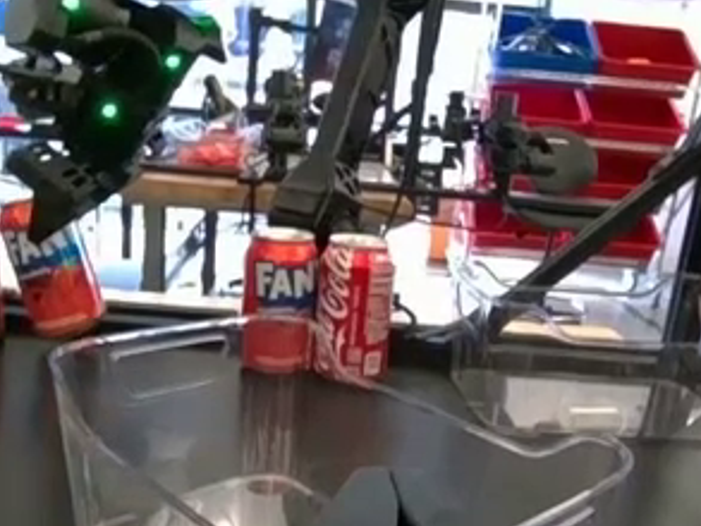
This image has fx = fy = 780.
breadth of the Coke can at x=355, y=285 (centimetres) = 6.3
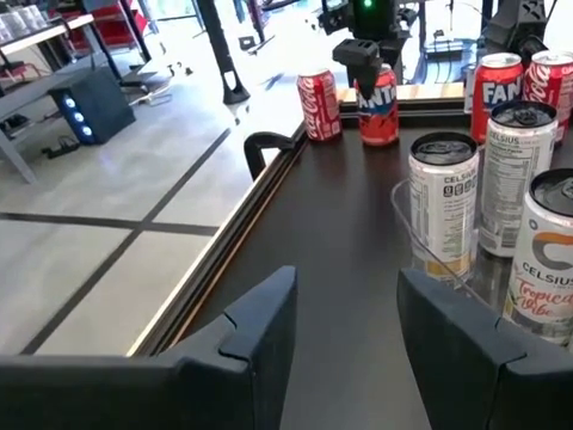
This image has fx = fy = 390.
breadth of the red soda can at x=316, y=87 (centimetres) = 6.1
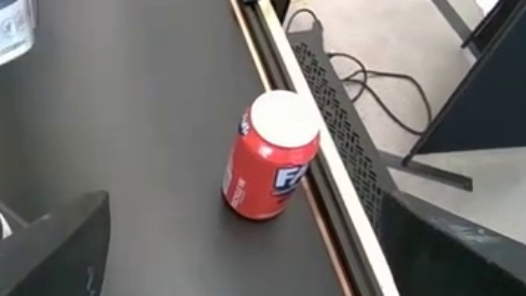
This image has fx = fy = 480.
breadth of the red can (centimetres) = 6.0
